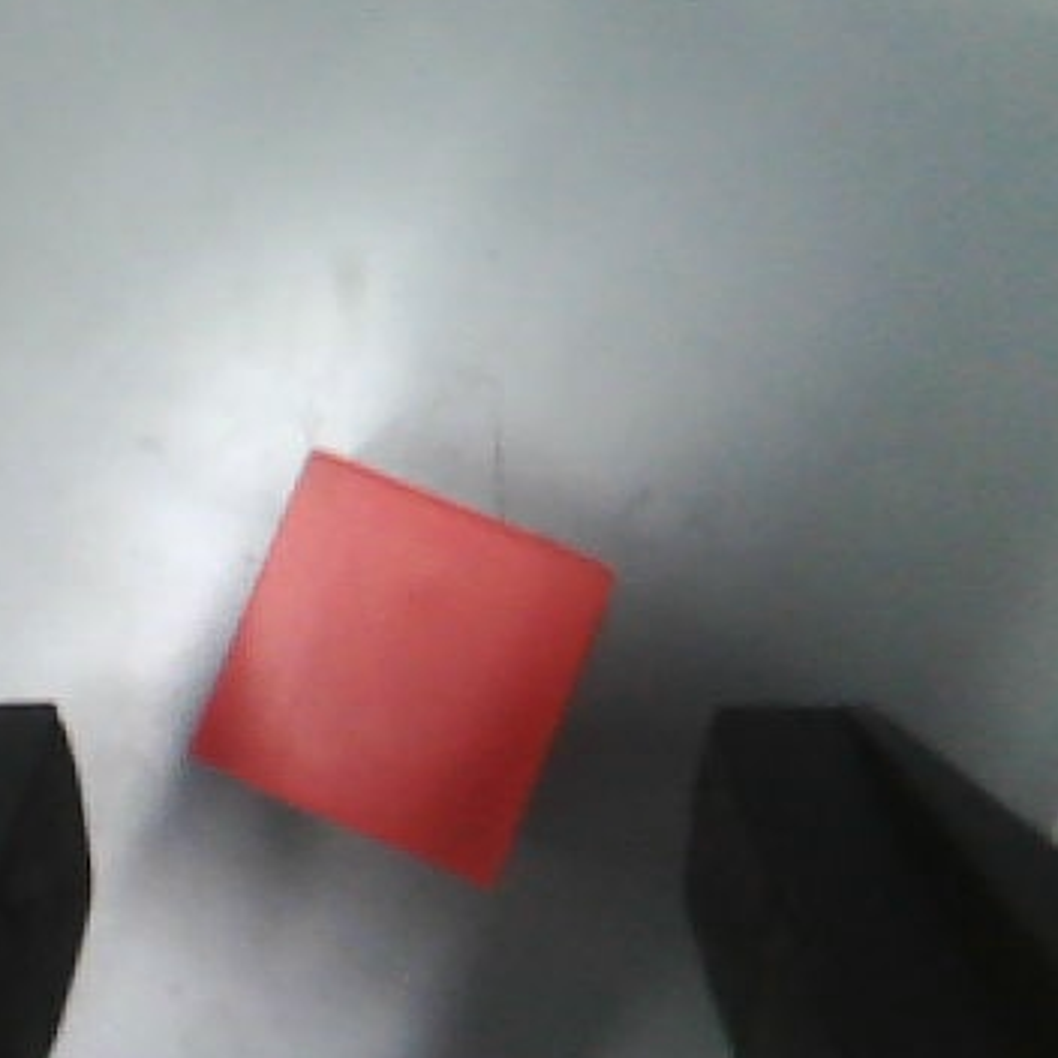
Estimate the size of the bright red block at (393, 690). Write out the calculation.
Physical span ≈ 3.5 cm
Edge pixels: (341, 821), (466, 509)
Span in pixels = √((466 − 341)² + (821 − 509)²) = 336 px
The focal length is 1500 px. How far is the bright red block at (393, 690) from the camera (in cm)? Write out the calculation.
Distance from the camera = focal length × physical span / span in pixels = 1500 × 3.5 / 336 = 15.6 cm
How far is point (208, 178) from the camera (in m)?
0.198
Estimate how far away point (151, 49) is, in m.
0.200
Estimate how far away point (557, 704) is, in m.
0.153
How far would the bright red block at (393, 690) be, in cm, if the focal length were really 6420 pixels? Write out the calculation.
Distance from the camera = focal length × physical span / span in pixels = 6420 × 3.5 / 336 = 66.9 cm
